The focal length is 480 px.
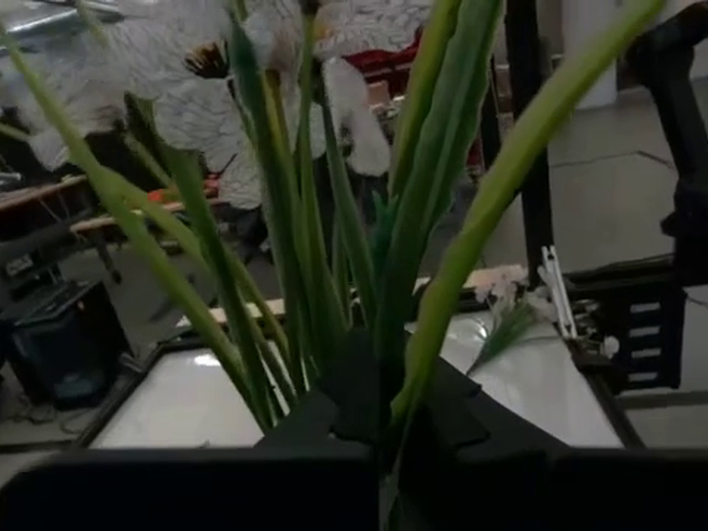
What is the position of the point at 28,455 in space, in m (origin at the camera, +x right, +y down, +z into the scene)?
(-1.528, 0.890, 2.163)

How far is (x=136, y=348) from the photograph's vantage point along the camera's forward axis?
2947mm

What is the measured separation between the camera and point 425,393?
0.075 meters

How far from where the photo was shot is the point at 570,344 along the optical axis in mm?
703

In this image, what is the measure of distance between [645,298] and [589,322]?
3.97 inches

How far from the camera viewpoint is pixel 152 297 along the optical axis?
12.343ft

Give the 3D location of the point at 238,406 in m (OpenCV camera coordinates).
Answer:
(-0.180, 0.218, 0.731)

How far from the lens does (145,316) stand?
11.197ft

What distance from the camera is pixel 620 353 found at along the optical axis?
83.7cm

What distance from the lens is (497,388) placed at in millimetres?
646

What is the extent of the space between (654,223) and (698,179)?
2.607 meters

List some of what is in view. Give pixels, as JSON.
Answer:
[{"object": "green stems", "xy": [306, 266]}]

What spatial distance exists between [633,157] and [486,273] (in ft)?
13.544

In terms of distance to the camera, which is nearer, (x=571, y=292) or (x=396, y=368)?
(x=396, y=368)

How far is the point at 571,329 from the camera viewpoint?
28.71 inches

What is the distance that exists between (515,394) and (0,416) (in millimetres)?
2960

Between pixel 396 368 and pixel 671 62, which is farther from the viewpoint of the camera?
pixel 671 62

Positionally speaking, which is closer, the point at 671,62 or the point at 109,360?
the point at 671,62
